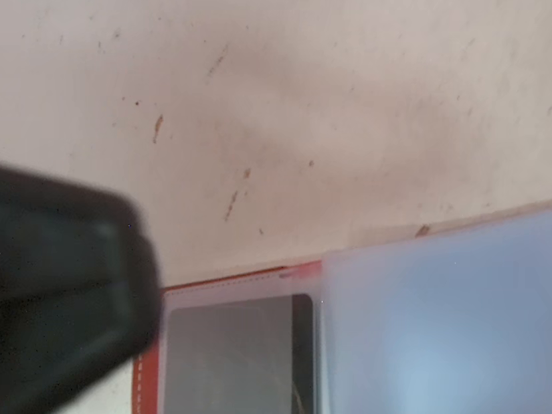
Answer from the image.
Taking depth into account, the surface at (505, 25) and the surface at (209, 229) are 105mm apart.
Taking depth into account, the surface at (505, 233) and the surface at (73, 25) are 245mm apart.
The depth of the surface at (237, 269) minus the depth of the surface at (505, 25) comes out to 39mm.
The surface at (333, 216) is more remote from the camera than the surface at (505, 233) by 34mm.
